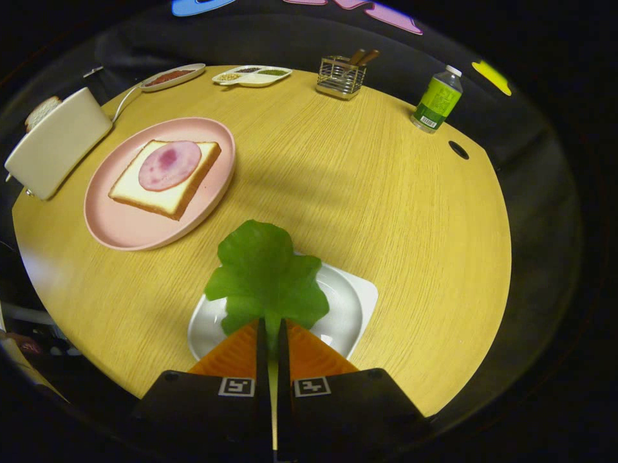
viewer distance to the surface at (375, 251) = 209 millimetres
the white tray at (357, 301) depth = 175 millimetres
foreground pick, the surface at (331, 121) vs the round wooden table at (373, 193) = the round wooden table at (373, 193)
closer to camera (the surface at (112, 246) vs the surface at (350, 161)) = the surface at (112, 246)
